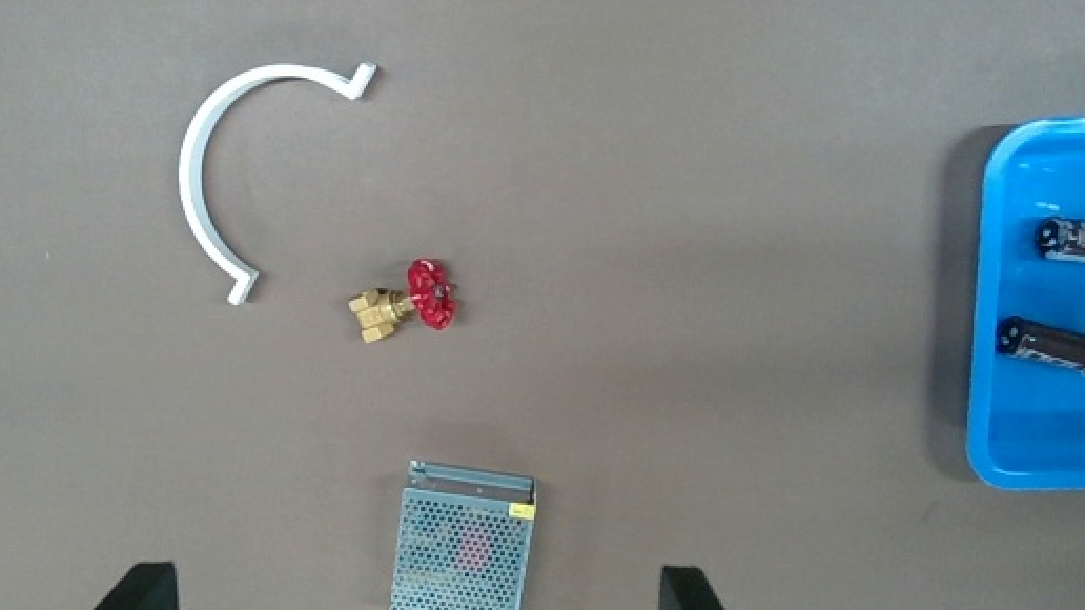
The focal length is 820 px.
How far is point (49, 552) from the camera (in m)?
0.669
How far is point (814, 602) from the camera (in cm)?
64.4
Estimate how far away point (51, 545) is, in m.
0.667
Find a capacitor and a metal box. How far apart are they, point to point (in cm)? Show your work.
Capacitor: at (1020, 337), depth ≈ 57.1 cm
Metal box: at (465, 531), depth ≈ 61.2 cm
Difference across the image ≈ 41.9 cm
Depth difference = 61.2 - 57.1 = 4.1 cm
Distance = √(difference across the image² + depth difference²) = √(41.9² + 4.1²) = 42.1 cm
